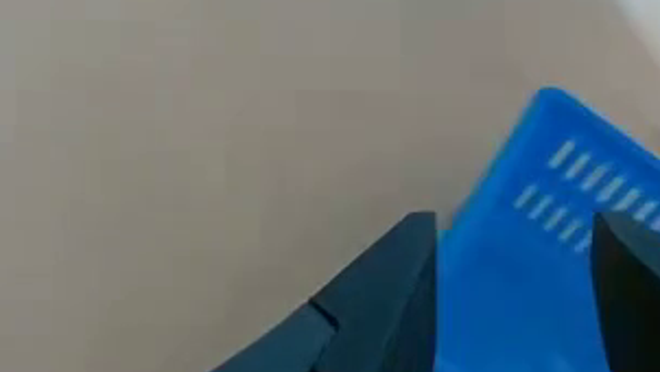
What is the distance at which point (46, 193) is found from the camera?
224 millimetres

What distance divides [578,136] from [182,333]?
0.436 feet

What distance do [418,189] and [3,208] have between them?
0.420 ft

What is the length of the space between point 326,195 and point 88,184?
7.2cm

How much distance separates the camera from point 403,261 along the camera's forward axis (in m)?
0.09

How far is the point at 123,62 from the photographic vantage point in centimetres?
25.6

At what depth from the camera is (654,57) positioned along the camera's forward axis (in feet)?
1.16

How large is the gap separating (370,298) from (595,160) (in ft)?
0.56

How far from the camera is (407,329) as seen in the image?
75 mm

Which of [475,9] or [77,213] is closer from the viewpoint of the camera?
[77,213]

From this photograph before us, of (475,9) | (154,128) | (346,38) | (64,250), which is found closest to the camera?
(64,250)

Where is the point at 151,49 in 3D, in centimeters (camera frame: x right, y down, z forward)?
(-6.0, -4.8, 26.2)

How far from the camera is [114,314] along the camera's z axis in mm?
210

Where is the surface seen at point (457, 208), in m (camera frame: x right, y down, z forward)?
(0.047, 0.009, 0.262)

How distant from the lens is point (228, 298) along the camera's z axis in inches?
8.69

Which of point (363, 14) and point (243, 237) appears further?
point (363, 14)

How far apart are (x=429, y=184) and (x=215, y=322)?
0.09 metres

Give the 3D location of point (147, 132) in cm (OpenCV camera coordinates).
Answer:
(-5.7, -1.8, 24.4)

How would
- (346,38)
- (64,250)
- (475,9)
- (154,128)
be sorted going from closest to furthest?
1. (64,250)
2. (154,128)
3. (346,38)
4. (475,9)

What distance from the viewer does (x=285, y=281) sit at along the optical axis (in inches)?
8.99

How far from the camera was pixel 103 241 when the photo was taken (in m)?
0.22

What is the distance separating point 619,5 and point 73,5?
0.887 feet

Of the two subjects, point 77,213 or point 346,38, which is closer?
point 77,213
